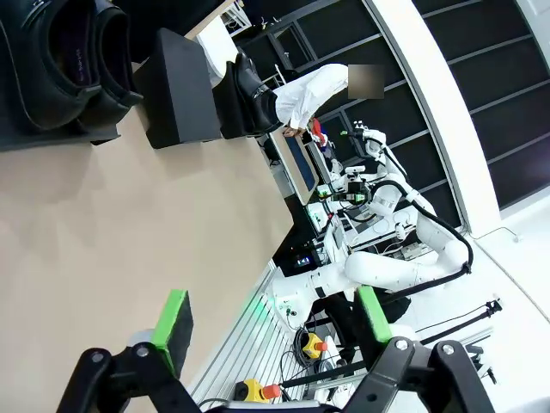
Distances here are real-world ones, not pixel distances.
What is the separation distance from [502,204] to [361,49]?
3151 millimetres

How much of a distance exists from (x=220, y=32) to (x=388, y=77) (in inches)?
140.78

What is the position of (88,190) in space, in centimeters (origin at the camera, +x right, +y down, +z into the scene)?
(-26.0, -2.9, 38.3)

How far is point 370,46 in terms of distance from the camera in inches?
163.05

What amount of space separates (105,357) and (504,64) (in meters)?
5.123

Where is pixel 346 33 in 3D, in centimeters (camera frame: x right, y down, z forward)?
(111.5, -273.4, 419.8)

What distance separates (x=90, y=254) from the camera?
0.349m

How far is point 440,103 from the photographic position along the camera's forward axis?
376.3 centimetres

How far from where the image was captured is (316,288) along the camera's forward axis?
3.510 feet

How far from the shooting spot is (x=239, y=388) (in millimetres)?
697

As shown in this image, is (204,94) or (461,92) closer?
(204,94)

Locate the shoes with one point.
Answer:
[60,60]

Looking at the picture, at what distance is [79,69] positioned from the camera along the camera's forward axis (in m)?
0.244

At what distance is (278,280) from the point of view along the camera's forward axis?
3.830ft

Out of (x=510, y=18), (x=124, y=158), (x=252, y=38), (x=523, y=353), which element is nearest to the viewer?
(x=124, y=158)

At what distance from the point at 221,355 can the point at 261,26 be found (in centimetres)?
507.8

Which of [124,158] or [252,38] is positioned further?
[252,38]

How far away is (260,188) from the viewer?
105.8 cm
